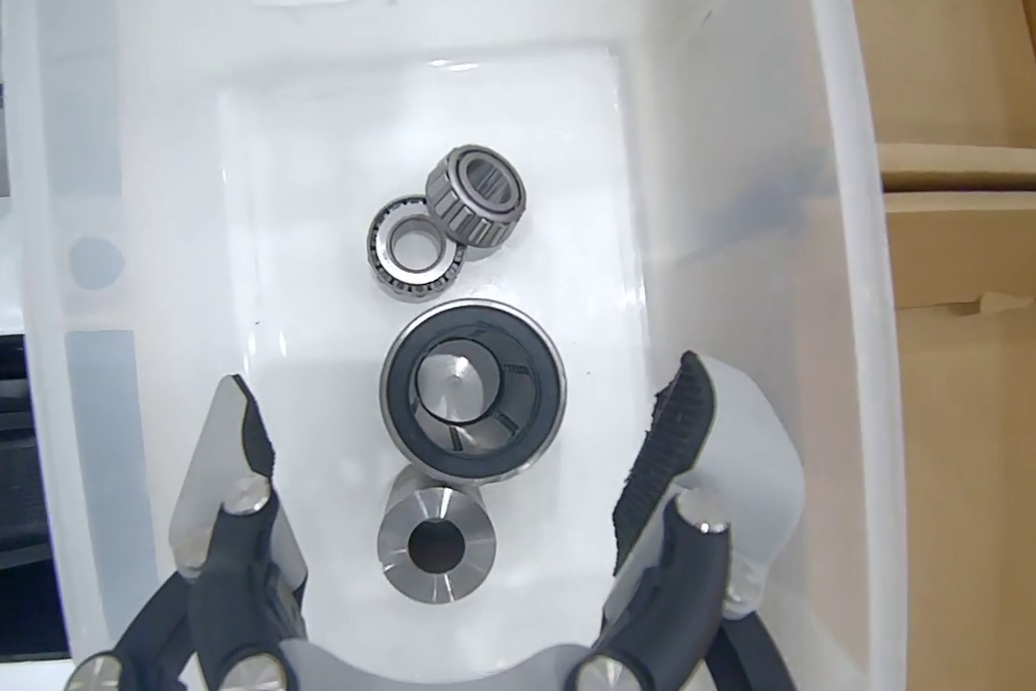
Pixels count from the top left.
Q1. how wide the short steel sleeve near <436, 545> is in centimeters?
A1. I'd put it at 3.7 cm.

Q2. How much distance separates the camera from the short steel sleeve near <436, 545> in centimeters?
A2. Roughly 14.8 cm from the viewpoint.

